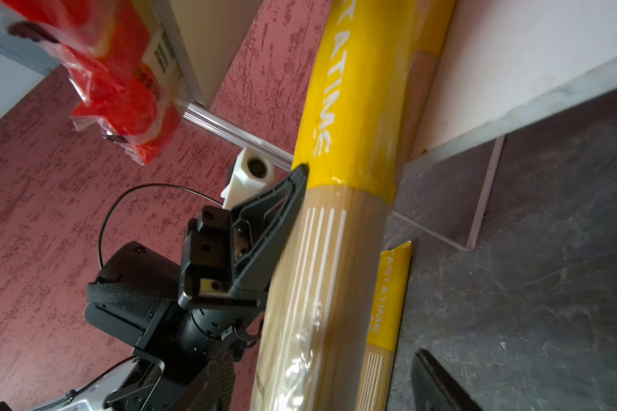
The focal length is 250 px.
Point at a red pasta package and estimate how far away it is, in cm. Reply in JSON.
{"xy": [107, 40], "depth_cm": 11.0}
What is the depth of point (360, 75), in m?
0.129
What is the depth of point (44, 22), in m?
0.091
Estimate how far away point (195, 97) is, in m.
0.221
